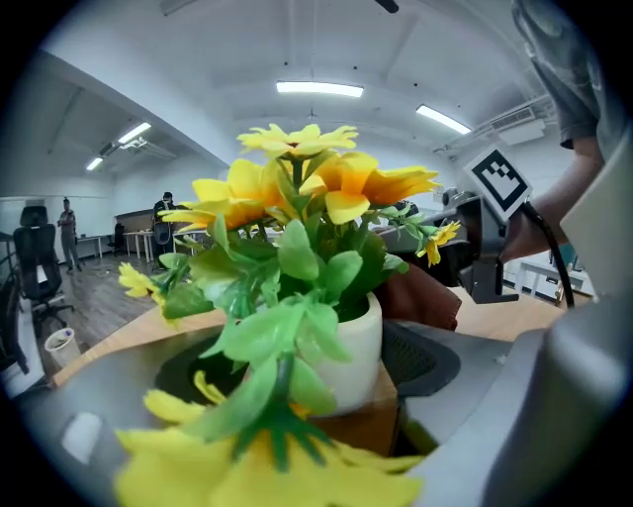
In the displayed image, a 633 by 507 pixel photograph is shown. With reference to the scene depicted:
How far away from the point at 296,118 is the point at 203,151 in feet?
6.186

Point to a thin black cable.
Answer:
[560, 259]

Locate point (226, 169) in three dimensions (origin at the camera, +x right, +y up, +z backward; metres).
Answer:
(-1.981, 1.769, -2.752)

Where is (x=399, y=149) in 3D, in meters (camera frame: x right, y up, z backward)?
(2.009, 2.459, -2.936)

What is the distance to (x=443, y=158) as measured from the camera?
118.09 inches

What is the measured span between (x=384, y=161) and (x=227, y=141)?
3456 mm

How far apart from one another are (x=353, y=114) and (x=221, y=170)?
10.124 ft

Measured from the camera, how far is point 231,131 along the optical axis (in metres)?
2.429

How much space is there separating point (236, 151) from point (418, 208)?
459.1 cm

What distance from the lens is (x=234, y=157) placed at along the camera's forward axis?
2.797 meters

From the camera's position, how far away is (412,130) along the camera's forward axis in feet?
8.144

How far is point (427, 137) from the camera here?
8.301 feet

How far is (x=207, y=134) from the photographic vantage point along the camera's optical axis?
175.7 centimetres

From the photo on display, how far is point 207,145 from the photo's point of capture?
1.831 meters

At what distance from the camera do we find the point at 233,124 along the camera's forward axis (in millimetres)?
2432
